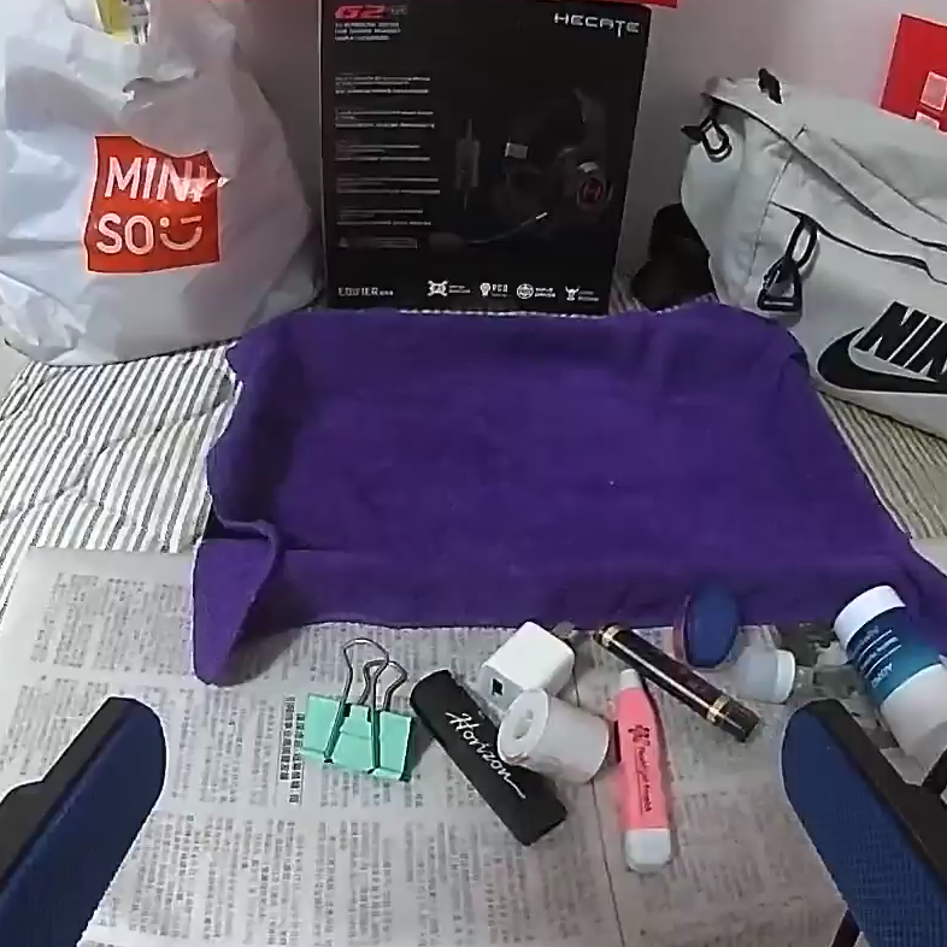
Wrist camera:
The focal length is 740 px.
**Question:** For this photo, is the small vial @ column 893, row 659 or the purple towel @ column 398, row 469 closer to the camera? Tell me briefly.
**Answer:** That would be the small vial.

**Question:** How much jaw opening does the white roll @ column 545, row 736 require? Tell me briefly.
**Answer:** roughly 2.7 centimetres

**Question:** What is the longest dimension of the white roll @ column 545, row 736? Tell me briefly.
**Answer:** It comes to about 4.1 centimetres.

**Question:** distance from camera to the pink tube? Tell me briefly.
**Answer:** Close to 27.8 centimetres.

